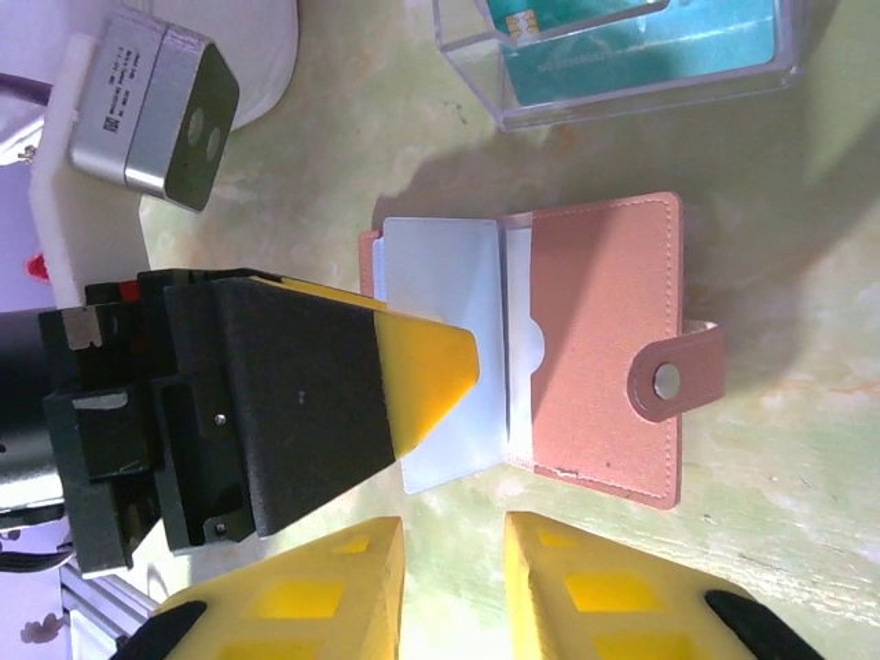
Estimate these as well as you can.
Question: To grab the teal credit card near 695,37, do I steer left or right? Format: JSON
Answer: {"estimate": "right"}

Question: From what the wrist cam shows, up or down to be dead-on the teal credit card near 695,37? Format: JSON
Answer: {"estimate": "up"}

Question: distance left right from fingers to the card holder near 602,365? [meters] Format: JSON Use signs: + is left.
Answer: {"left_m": -0.054}

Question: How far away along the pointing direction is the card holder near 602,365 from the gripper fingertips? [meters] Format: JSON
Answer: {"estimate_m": 0.096}

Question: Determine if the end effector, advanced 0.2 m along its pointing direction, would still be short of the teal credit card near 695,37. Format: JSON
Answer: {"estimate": false}

